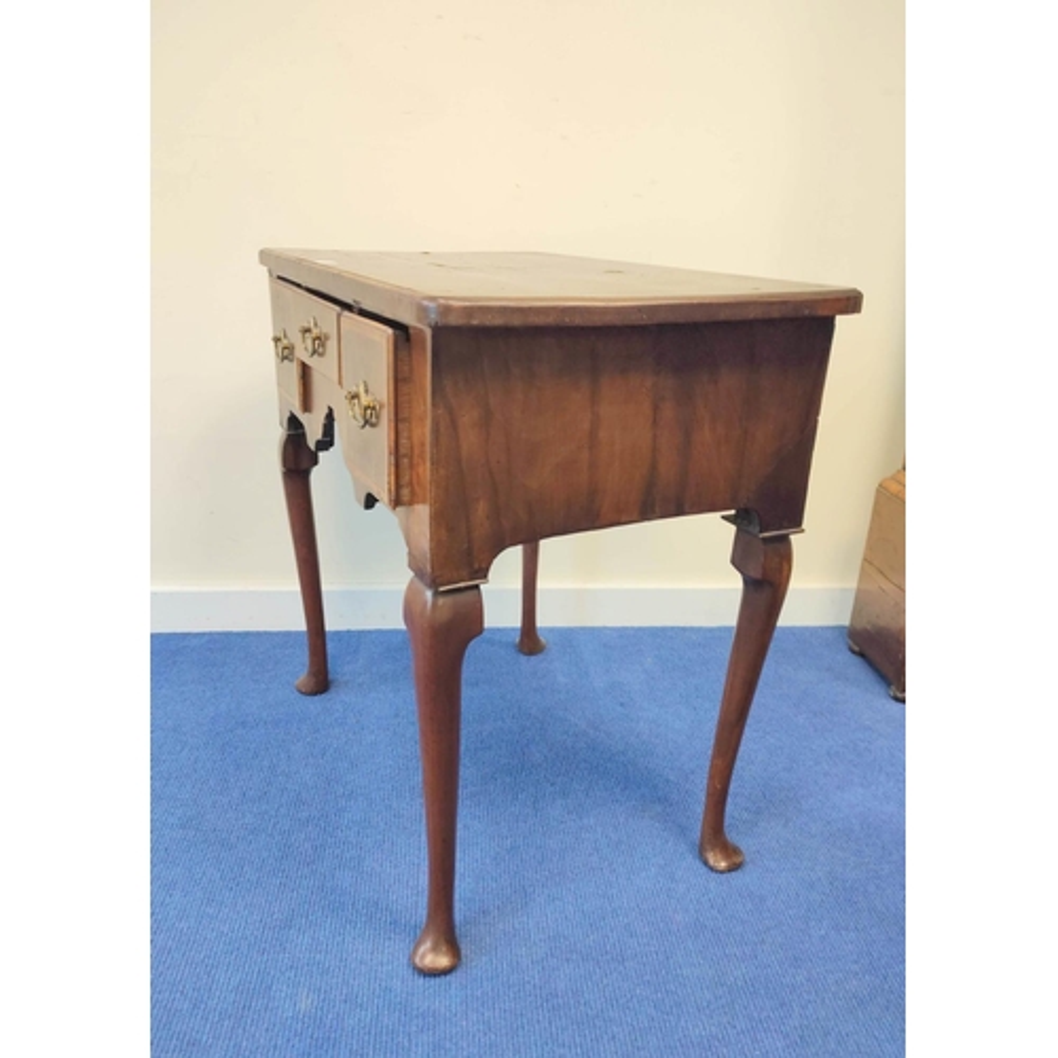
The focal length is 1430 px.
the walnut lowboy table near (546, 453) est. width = 0.80 meters
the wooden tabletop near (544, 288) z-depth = 1.75 meters
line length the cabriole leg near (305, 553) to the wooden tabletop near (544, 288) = 0.89 meters
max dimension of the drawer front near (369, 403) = 0.24 meters
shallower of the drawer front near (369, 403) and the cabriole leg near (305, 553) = the drawer front
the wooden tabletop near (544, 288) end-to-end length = 0.75 meters
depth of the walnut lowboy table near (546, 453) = 1.75 meters
